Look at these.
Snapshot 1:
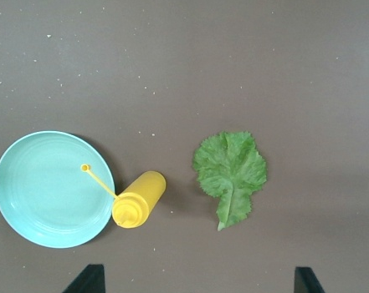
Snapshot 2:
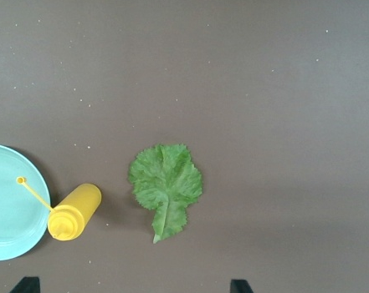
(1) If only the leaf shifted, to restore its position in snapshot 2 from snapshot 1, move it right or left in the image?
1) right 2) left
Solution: 2
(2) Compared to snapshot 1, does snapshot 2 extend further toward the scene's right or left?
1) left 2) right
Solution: 2
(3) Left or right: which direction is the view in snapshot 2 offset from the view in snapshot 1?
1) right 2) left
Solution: 1
